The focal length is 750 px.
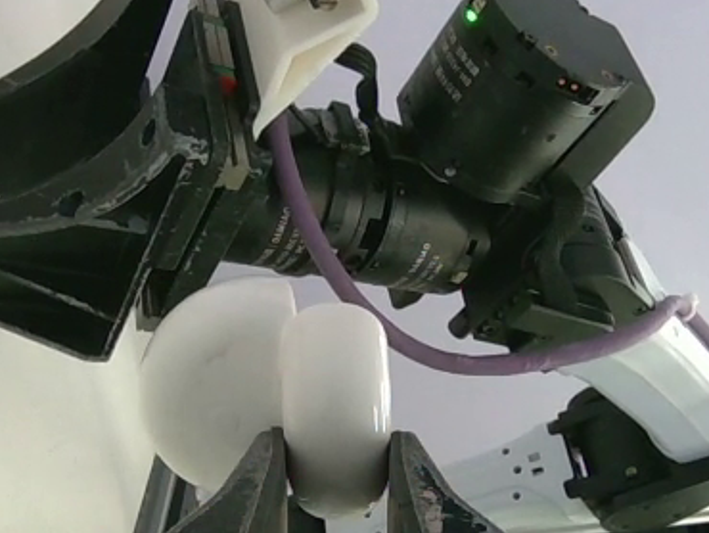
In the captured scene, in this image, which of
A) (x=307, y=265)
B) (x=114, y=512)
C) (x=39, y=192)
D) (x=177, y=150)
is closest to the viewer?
(x=177, y=150)

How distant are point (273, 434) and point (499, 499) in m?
0.419

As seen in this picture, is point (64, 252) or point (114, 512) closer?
point (64, 252)

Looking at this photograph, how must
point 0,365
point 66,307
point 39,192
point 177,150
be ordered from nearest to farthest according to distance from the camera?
point 177,150
point 39,192
point 66,307
point 0,365

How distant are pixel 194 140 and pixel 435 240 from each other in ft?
0.357

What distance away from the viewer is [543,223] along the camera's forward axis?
27.8 cm

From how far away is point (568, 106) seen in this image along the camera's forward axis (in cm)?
23.0

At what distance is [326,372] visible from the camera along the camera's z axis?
0.134 metres

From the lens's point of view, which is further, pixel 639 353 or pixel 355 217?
pixel 639 353

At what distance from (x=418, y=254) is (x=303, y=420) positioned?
0.149 metres

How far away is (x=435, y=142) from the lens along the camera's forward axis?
248mm

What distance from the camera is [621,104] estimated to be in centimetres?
24.5

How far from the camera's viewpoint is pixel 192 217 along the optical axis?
0.697 feet

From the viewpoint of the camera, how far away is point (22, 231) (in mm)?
214

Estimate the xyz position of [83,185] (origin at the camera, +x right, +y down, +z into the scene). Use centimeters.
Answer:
(-7.5, -2.2, 20.9)

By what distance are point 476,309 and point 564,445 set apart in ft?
0.842

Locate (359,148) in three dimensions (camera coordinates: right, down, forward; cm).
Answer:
(0.2, -4.0, 26.1)

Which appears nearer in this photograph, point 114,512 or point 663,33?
point 114,512

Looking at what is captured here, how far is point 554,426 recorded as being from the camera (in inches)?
20.40

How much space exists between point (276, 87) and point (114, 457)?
365 mm

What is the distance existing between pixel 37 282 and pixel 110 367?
11.42 inches

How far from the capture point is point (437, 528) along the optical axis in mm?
90

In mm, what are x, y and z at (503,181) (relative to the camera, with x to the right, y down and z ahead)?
(49, -28, 252)
